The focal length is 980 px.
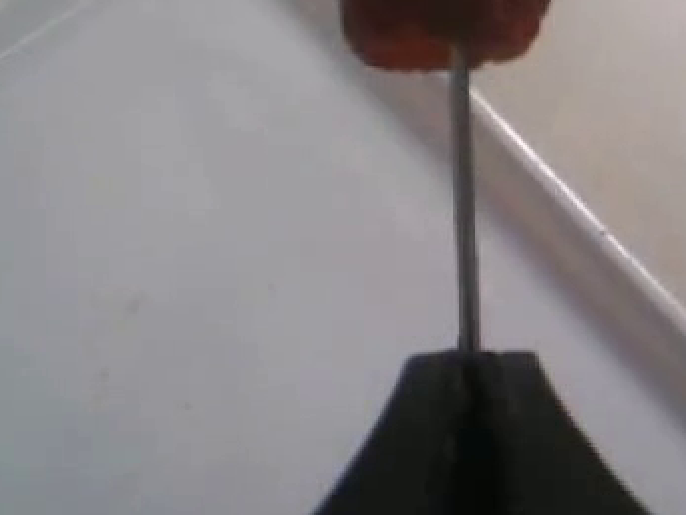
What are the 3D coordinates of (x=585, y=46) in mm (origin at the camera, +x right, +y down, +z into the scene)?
(72, -63, 283)

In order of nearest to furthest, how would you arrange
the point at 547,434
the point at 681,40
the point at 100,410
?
the point at 547,434 → the point at 100,410 → the point at 681,40

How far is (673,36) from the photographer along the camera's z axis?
0.954ft

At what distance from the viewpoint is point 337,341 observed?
243mm

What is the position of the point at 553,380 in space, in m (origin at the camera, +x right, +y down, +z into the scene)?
(0.054, 0.032, 0.252)

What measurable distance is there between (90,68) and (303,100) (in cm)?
5.2

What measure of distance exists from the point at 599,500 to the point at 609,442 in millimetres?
177

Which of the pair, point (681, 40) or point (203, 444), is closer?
point (203, 444)

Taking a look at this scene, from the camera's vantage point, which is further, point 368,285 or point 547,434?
point 368,285

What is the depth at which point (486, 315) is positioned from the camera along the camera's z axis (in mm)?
253

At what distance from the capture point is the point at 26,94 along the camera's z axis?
0.242 metres

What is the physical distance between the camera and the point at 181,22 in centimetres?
25.5

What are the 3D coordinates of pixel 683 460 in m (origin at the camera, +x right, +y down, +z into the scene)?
(0.089, 0.053, 0.254)

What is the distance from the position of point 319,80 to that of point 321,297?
5.8cm

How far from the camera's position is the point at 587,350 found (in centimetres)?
25.6

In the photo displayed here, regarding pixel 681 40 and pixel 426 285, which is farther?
pixel 681 40

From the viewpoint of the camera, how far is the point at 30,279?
232 millimetres

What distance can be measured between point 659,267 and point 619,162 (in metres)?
0.032

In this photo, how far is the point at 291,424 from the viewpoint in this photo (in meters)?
0.236

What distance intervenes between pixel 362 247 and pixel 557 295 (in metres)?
0.054

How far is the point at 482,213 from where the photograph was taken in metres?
0.260

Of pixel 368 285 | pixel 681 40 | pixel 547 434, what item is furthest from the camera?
pixel 681 40

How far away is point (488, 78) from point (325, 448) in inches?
4.38
